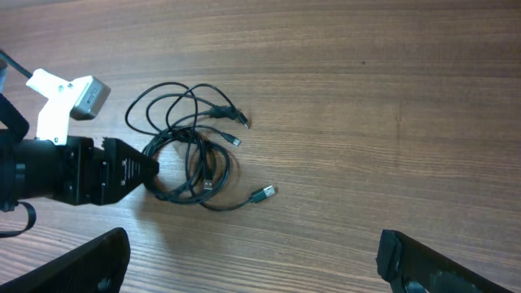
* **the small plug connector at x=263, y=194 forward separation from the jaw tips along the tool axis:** 21.3 centimetres
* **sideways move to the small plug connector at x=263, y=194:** right by 0.6 centimetres
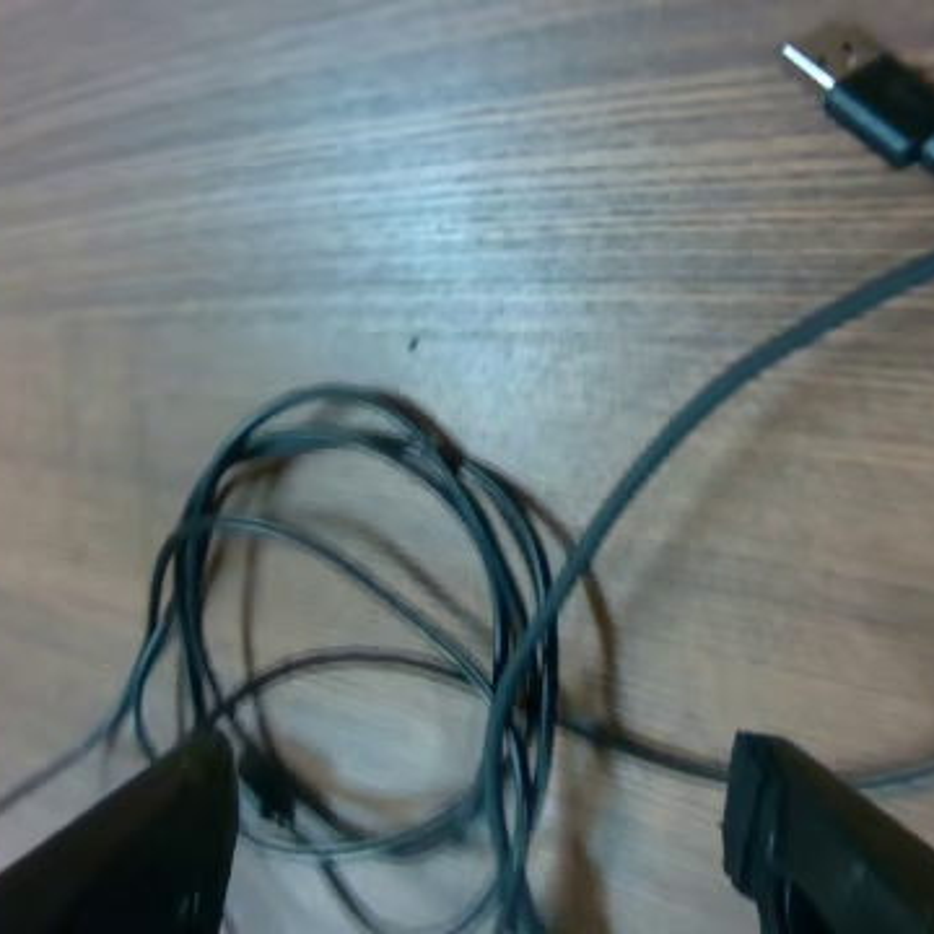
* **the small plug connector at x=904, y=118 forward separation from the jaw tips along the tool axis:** 7.5 centimetres
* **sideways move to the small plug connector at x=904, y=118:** right by 6.6 centimetres
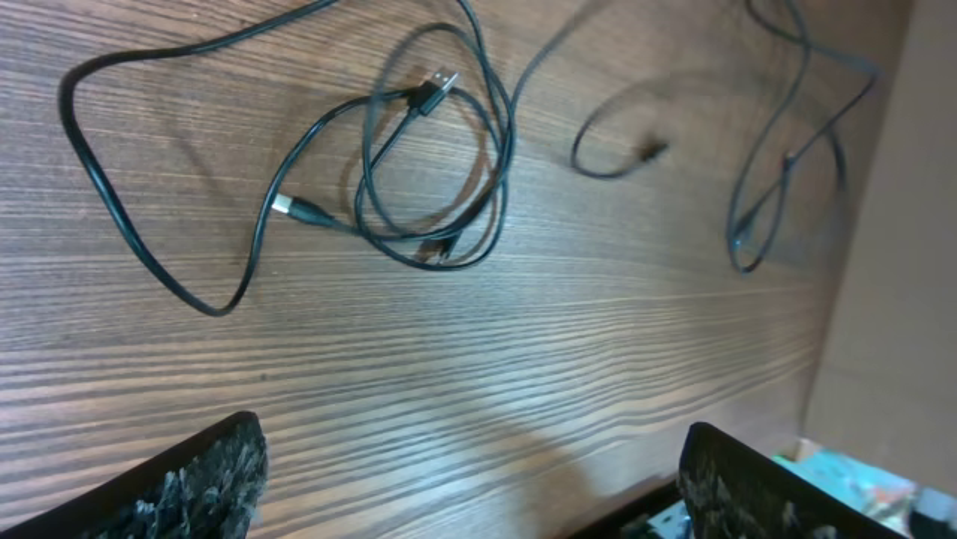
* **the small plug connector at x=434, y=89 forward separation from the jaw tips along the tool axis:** 21.0 centimetres
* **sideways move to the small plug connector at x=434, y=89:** left by 2.4 centimetres
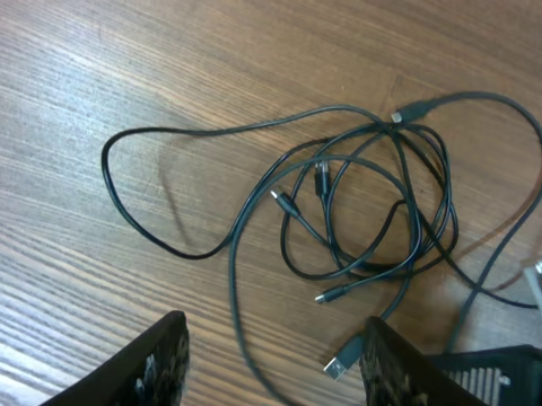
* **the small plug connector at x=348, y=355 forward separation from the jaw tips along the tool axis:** 12.9 centimetres
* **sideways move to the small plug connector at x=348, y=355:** right by 5.3 centimetres
